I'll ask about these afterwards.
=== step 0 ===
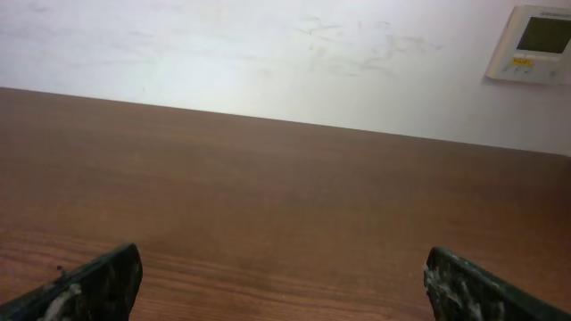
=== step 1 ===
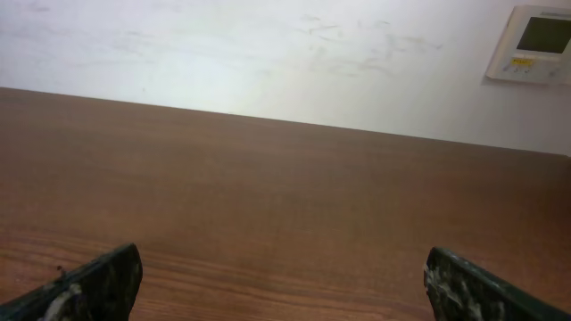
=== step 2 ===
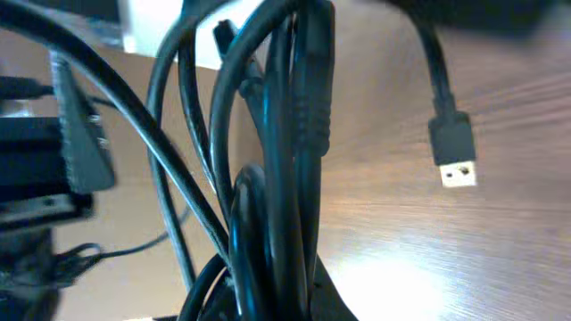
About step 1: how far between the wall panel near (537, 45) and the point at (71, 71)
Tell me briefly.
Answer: approx 36 in
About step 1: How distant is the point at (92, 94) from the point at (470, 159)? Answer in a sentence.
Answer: I get 32 in.
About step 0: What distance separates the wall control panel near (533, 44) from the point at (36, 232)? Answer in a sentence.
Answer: I'd say 31 in.
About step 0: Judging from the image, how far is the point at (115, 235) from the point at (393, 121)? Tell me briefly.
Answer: Roughly 21 in in a straight line.
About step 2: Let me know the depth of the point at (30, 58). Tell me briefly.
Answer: About 33 in.
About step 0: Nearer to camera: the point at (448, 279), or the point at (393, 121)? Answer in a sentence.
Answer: That would be the point at (448, 279).
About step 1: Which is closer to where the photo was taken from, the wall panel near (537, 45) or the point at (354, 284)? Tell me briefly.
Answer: The point at (354, 284).
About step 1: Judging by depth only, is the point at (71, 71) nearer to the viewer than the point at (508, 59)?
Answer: no
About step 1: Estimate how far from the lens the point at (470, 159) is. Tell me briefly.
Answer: Close to 22 in.
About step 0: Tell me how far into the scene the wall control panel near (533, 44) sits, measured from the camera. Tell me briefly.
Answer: Around 20 in.
